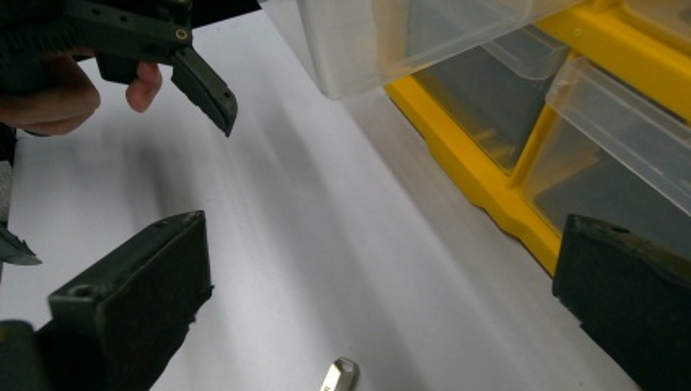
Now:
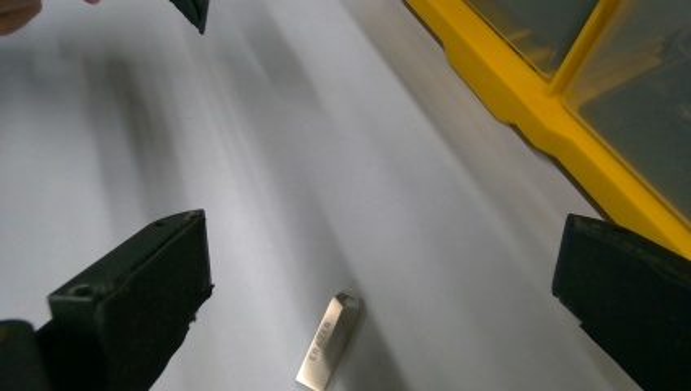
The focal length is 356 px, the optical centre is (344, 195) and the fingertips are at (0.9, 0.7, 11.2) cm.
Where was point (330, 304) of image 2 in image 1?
[329, 370]
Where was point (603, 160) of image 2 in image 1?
[555, 243]
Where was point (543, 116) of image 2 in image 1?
[505, 205]
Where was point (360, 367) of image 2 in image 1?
out of view
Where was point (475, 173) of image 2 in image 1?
[453, 251]
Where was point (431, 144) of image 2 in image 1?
[416, 224]
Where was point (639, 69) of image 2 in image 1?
[582, 165]
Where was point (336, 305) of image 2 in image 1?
[335, 371]
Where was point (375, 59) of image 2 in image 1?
[368, 148]
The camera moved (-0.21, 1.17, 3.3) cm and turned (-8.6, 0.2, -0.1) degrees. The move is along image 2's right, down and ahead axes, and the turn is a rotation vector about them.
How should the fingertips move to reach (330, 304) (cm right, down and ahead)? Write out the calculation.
Match in image 1: (329, 370)
Lens distortion: small
Without the rotation = (329, 370) rotated by (8.6, -0.2, 0.1) degrees = (328, 308)
Disparity in y = 308 - 304 = 4 px, too small to triangulate
Estimated depth ≈ 14.6 cm
Right of the camera = (x - centre x) × depth / focal length = (330 - 344) × 14.6 / 356 = -0.6 cm
Down from the camera = (y - centre y) × depth / focal length = (304 - 195) × 14.6 / 356 = 4.5 cm
From the fingertips = (right, down, depth) - fingertips = (-0.6, 4.5, 14.6) - (0.9, 0.7, 11.2) = (-1.5, 3.8, 3.4) cm
If I closed now, would that point be between the fingertips? no
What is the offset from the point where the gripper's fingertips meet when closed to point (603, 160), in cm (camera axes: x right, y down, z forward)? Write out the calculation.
Match in image 1: (555, 243)
Lens distortion: small
Without the rotation = (555, 243) rotated by (8.6, -0.2, 0.1) degrees = (551, 190)
Disparity in x = 551 - 603 = -52 px
Pixels from centre = 551 - 344 = 207 px
Depth = (focal length × move right - pixels from centre × move ahead) / disparity = (356 × (-0.21) - 207 × 3.3) / (-52) = (-74.76 - 683.1) / (-52) = -757.86 / (-52) = 14.6 cm
Right of the camera ≈ 10.8 cm
Down from the camera ≈ -1.4 cm
From the fingertips = (right, down, depth) - fingertips = (10.8, -1.4, 14.6) - (0.9, 0.7, 11.2) = (9.9, -2.1, 3.4) cm
If I closed now, would that point be between the fingertips? no
